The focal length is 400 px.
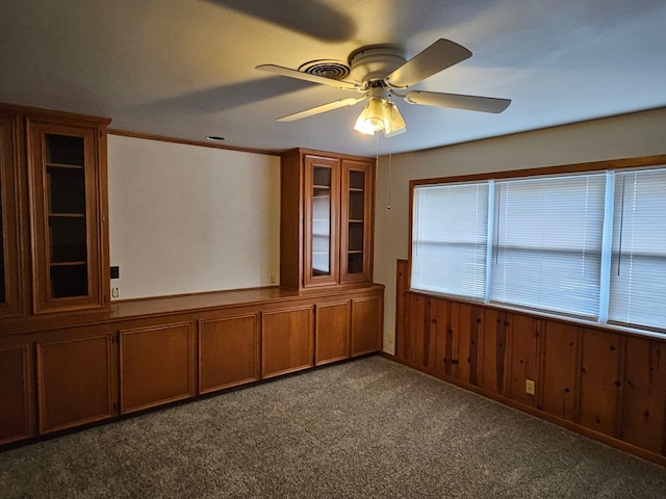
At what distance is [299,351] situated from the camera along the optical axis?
4.08m

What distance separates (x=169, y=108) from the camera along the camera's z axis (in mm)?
2676

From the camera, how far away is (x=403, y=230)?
4465 millimetres

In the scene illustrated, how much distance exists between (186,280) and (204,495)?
2.08 meters

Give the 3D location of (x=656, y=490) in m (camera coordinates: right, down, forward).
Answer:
(1.94, 1.45, 2.38)

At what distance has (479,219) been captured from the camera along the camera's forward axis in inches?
147

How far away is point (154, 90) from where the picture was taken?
2.31 m

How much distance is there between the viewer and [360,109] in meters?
2.64

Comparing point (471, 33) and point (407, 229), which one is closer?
point (471, 33)

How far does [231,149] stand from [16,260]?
2.07m

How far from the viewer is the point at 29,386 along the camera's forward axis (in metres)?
2.76

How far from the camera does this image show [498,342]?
3.57 meters

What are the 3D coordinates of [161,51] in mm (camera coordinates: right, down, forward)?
(-765, -886, 1774)

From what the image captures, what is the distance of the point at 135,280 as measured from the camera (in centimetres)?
360

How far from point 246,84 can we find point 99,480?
250 cm

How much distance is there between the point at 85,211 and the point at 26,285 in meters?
0.65

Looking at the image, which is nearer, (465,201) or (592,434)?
(592,434)

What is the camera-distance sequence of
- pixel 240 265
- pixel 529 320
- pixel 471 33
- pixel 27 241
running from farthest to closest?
pixel 240 265
pixel 529 320
pixel 27 241
pixel 471 33

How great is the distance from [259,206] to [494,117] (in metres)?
2.50

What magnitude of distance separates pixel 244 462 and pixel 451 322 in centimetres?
233

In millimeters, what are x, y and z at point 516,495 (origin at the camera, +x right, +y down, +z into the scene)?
(1068, 1431, 2307)

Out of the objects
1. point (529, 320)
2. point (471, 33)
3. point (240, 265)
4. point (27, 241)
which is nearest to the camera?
point (471, 33)

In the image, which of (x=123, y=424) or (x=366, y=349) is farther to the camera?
(x=366, y=349)
